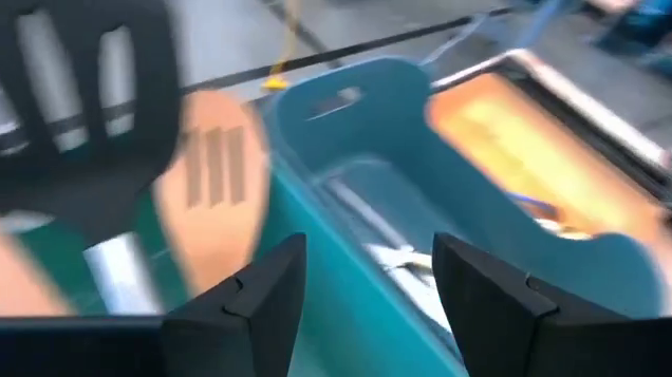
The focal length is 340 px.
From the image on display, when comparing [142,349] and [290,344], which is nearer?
[142,349]

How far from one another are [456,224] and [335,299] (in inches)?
7.87

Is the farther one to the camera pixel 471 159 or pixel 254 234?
pixel 471 159

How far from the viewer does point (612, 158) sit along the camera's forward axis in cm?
50.6

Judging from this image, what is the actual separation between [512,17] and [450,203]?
2.552 metres

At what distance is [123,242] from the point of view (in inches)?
6.27

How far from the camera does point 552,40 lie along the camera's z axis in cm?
241.9

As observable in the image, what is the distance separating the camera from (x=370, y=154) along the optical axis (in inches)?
14.88

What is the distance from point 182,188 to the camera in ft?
0.603

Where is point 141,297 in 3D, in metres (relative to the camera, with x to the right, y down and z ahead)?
(-0.090, 0.050, 0.156)

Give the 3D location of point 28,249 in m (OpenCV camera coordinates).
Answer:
(-0.171, 0.034, 0.189)

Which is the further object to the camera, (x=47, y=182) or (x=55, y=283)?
(x=55, y=283)

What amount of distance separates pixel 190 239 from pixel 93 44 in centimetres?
10.0

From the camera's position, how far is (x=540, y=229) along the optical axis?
29.5cm

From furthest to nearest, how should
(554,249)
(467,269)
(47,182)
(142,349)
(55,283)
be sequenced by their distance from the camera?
(554,249) > (55,283) > (47,182) > (467,269) > (142,349)

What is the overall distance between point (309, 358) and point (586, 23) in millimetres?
3212

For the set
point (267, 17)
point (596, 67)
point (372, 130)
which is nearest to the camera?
point (372, 130)

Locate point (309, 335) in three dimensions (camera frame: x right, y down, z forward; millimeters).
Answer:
(-20, 107, 247)

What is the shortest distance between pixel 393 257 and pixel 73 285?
0.244 m

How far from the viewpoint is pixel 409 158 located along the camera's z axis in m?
0.369

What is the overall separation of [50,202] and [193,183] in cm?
6.1

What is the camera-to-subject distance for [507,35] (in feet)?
7.643

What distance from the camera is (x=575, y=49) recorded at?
246.4cm
